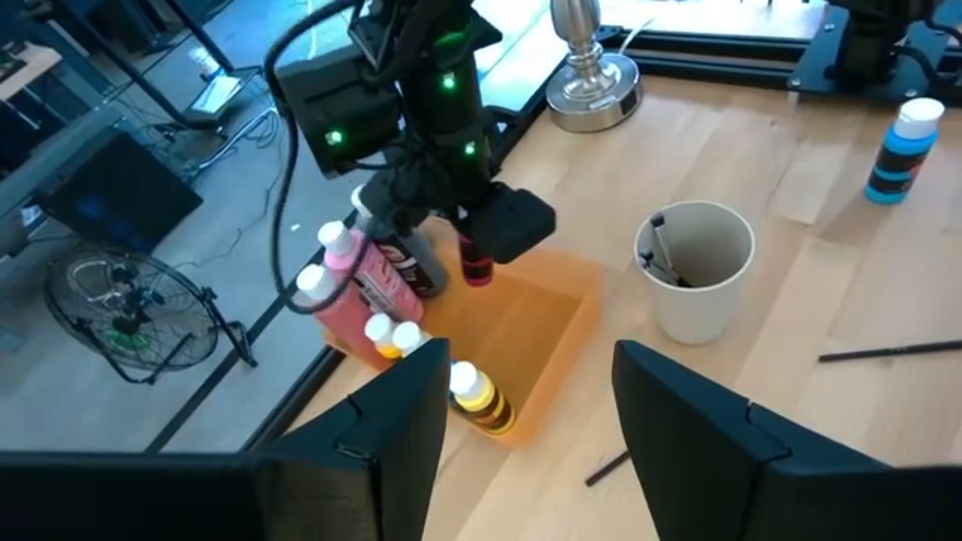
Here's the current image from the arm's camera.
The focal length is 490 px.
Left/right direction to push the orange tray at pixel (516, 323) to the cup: right.
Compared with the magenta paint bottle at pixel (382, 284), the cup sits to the right in the photo.
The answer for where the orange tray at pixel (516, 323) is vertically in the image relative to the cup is down.
